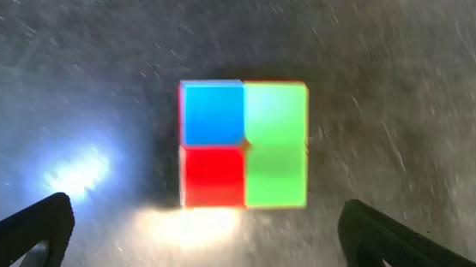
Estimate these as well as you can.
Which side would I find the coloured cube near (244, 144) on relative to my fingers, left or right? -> Right.
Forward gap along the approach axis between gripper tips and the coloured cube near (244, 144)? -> Around 17 millimeters.
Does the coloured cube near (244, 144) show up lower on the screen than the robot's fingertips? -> No.
